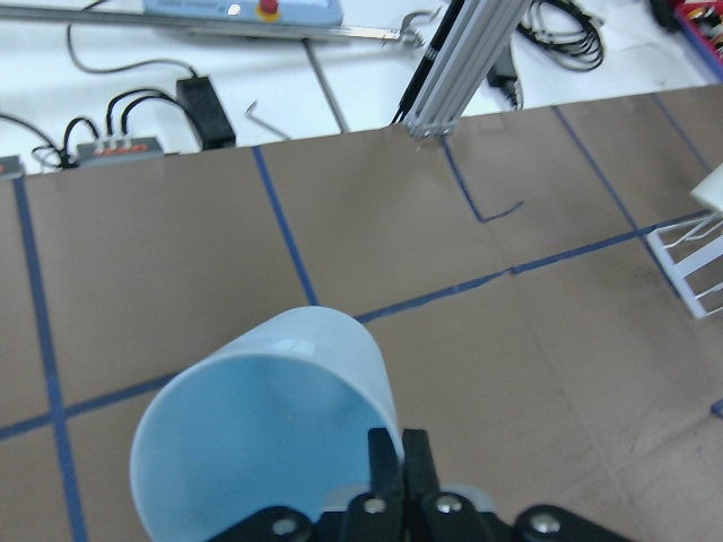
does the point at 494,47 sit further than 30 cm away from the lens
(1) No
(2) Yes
(2) Yes

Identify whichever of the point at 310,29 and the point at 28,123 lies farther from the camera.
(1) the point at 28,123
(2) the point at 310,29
(2) the point at 310,29

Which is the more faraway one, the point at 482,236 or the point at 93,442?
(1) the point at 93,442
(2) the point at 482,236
(2) the point at 482,236

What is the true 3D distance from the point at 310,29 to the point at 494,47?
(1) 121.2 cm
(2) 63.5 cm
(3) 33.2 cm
(3) 33.2 cm

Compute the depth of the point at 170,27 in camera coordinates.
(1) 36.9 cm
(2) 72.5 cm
(2) 72.5 cm

